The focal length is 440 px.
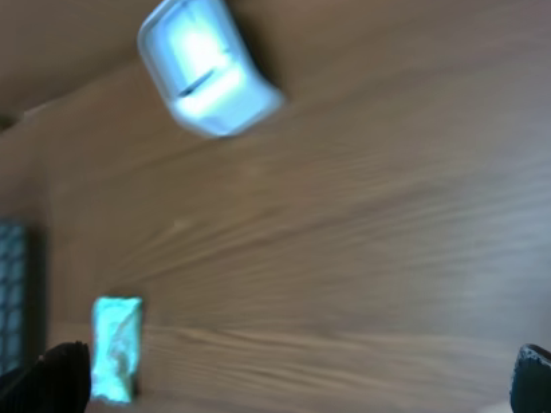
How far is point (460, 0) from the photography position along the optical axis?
1.112 ft

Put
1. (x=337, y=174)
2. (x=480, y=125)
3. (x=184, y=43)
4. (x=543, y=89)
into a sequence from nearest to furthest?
(x=543, y=89)
(x=480, y=125)
(x=337, y=174)
(x=184, y=43)

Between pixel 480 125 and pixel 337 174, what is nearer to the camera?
pixel 480 125

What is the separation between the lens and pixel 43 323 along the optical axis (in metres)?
0.701

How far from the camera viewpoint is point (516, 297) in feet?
0.953

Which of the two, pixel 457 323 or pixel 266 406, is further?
pixel 266 406

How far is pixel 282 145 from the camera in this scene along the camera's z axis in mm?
439

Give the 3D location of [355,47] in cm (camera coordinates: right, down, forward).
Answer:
(7.4, -14.6, 39.7)

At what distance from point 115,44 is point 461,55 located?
1.603ft

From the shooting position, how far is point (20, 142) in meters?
0.854

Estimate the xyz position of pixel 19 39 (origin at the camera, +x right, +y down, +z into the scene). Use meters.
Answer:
(-0.356, -0.233, 0.624)

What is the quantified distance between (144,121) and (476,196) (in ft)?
1.460

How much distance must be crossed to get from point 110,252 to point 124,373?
0.164m

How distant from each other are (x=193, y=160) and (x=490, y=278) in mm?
350

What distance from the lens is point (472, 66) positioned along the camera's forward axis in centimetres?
32.8

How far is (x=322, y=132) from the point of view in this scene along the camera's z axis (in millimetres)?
411

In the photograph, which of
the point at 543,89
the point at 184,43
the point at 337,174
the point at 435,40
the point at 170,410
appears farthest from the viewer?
the point at 170,410

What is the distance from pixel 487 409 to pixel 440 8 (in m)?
0.310

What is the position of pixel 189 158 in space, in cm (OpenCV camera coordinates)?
(-10.2, -5.7, 52.9)

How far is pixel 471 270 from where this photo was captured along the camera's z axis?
0.312 meters

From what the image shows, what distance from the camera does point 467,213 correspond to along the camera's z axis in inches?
12.50

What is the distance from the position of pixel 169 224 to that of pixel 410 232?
307mm

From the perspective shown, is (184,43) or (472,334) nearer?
(472,334)
